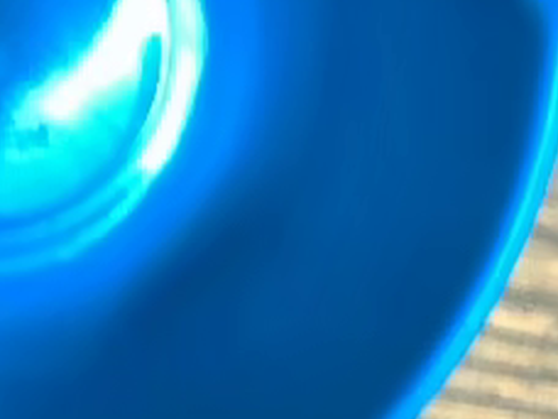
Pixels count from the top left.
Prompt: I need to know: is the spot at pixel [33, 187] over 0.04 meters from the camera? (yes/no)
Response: Yes

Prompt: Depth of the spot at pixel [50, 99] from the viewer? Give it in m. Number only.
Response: 0.097

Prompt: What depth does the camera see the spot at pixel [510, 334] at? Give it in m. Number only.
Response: 0.130

